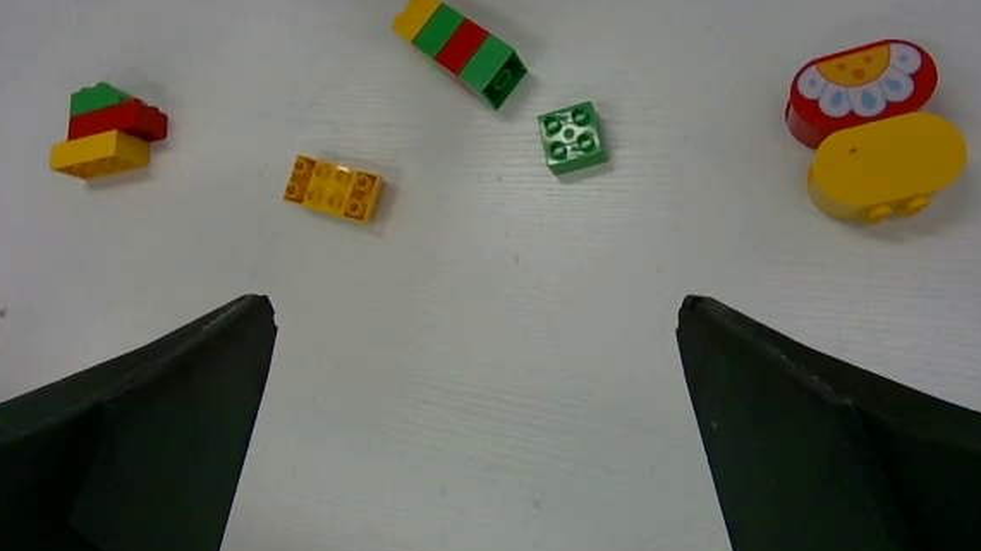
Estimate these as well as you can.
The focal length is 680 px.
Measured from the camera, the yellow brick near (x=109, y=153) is 47.6 centimetres away.
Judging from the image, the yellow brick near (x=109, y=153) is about 7.1 centimetres long.
